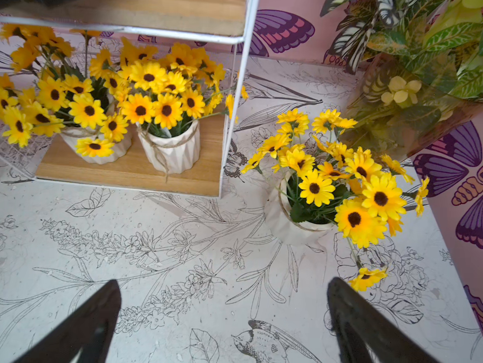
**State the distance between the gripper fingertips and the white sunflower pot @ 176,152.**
226 mm

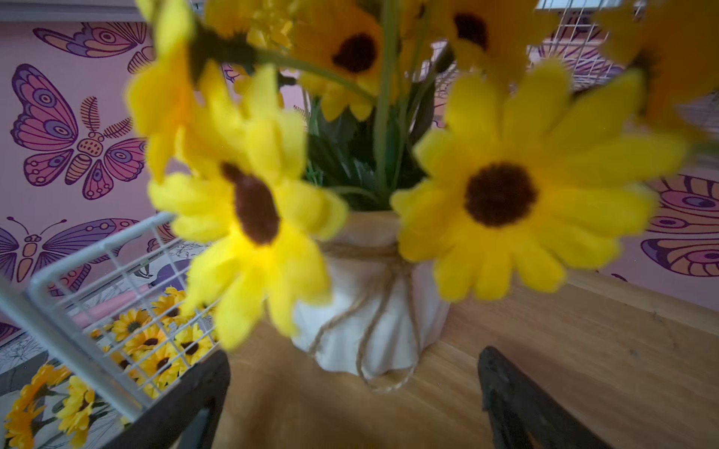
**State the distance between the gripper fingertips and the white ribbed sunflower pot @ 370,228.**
54 mm

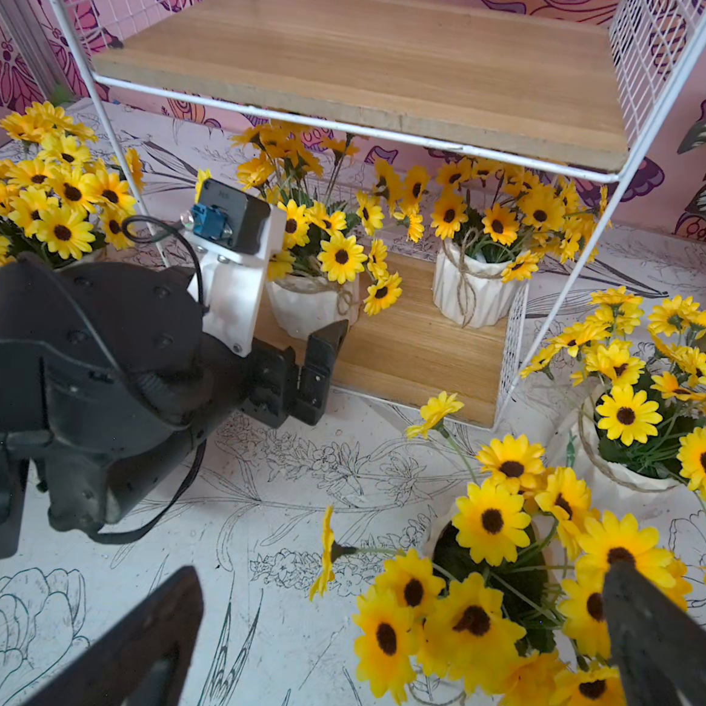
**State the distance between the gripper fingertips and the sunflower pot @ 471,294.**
353 mm

